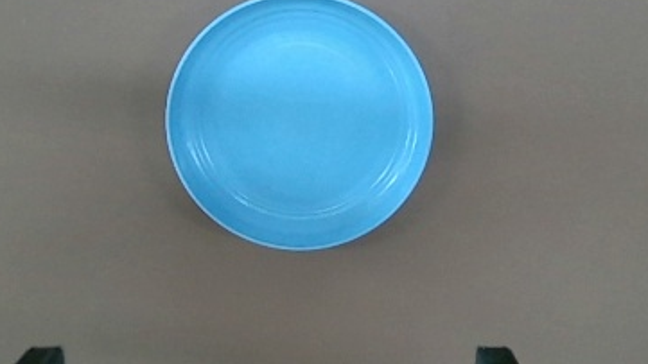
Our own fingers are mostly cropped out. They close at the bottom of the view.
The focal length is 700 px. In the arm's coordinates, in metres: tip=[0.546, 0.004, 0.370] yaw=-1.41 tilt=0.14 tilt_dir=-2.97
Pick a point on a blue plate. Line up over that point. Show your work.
Blue plate: pixel (300, 119)
Where the gripper would land: (301, 69)
Offset right in the image ≈ -0.001 m
Offset up in the image ≈ -0.038 m
Image right, in the arm's axes = (cos(yaw), sin(yaw)) = (cos(-1.41), sin(-1.41)) = (0.160, -0.987)
Image up, in the arm's axes = (-sin(yaw), cos(yaw)) = (0.987, 0.160)
Move = offset right * image right + offset up * image up = -0.001 * (0.160, -0.987) + (-0.038) * (0.987, 0.160) = (-0.038, -0.005) m
New position = tip + move = (0.546, 0.004) + (-0.038, -0.005) = (0.508, -0.001) m
Distance to move = sqrt((-0.038)^2 + (-0.005)^2) = 0.038 m
Lined up already (within 0.02 m)? 0.038 >= 0.02, so no
